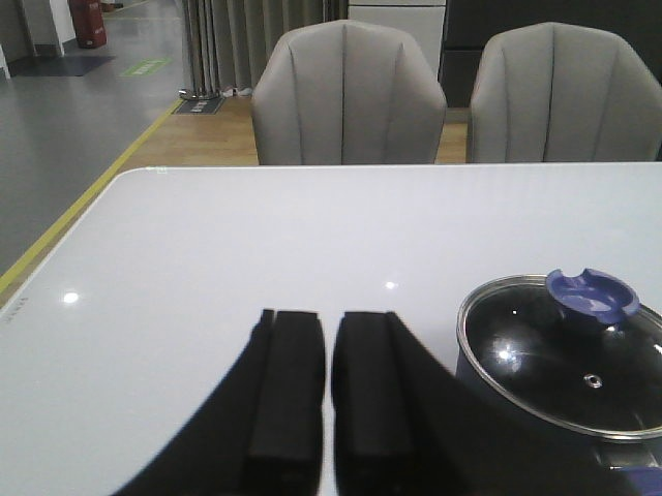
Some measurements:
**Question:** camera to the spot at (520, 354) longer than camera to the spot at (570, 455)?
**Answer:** Yes

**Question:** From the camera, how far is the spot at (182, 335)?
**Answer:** 52.6 cm

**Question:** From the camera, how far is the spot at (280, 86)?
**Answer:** 124.7 cm

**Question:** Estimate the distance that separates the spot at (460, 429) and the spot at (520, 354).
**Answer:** 32.8 cm

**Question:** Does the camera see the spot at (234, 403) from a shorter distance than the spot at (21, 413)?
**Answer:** Yes

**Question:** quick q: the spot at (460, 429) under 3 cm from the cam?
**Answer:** No

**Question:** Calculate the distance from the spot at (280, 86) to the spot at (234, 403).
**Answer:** 123.2 cm

